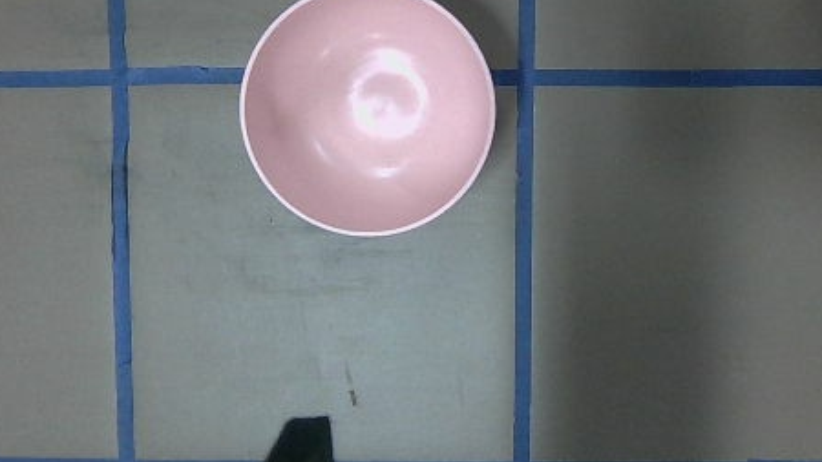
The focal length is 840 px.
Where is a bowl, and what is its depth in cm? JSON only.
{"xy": [369, 108], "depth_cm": 49.4}
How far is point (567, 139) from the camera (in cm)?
50.2
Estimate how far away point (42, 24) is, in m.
0.50
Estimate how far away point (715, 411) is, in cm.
51.2
